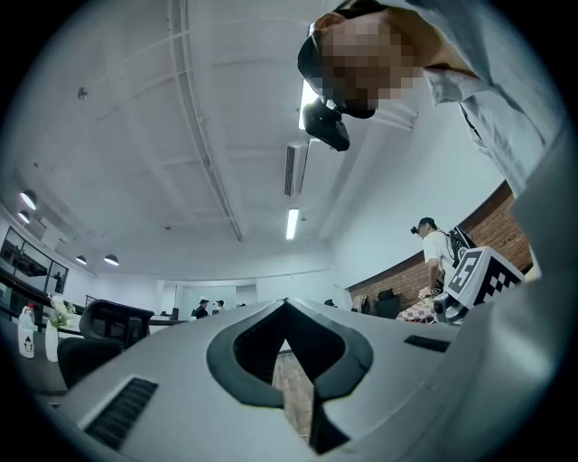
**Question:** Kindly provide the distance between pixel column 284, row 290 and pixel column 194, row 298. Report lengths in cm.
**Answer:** That's roughly 364 cm.

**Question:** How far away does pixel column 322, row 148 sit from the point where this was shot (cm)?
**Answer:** It's about 151 cm away.

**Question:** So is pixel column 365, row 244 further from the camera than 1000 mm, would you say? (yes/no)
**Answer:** Yes.

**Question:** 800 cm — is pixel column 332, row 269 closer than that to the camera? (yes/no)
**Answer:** Yes.

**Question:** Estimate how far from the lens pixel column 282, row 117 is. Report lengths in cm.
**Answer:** Pixel column 282, row 117 sits about 164 cm away.

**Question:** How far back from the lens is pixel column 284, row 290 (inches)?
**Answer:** 144 in or so.

